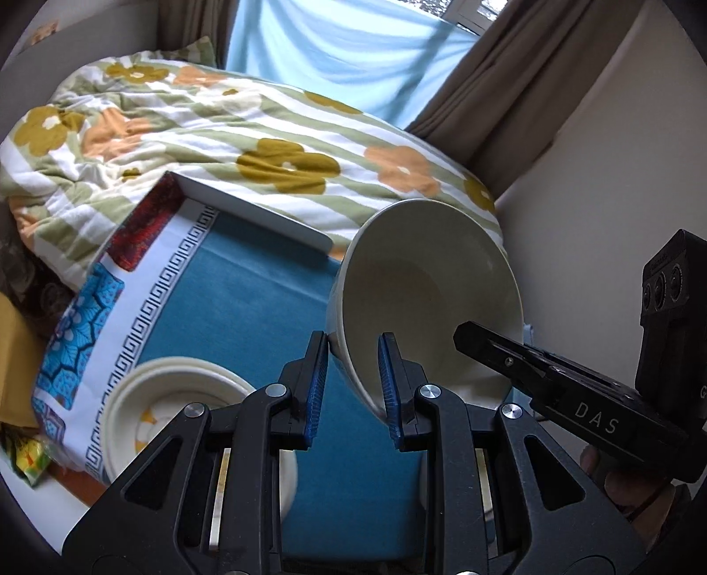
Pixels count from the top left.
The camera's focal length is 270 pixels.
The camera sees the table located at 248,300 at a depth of 30.4 cm.
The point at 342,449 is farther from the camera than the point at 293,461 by 5.4 cm.
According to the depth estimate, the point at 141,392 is 17.1 cm from the camera.
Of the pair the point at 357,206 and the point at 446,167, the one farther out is the point at 446,167.
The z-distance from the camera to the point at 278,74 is 104.5 cm.
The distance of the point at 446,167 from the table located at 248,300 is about 97.4 cm.
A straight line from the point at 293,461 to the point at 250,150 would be 75.1 cm long.
